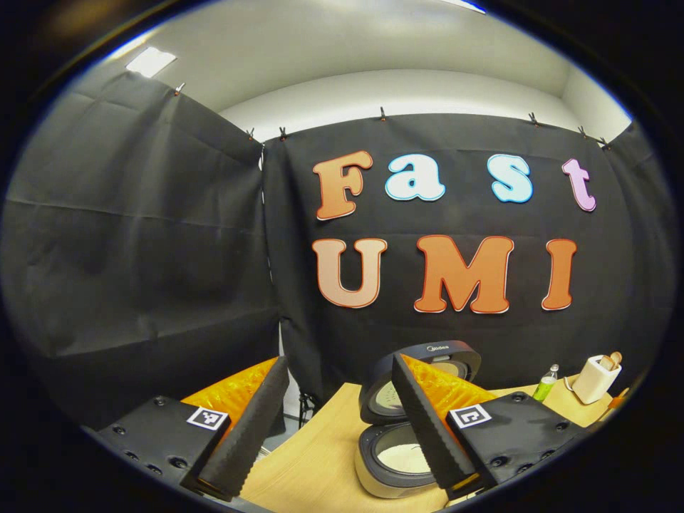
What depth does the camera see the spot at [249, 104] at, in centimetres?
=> 124.2 cm
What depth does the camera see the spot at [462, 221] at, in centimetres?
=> 75.7 cm
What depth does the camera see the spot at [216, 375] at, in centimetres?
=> 63.2 cm
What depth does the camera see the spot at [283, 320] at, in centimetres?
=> 106.8 cm
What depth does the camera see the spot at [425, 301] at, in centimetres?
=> 79.5 cm
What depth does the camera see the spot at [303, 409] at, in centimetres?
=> 107.7 cm
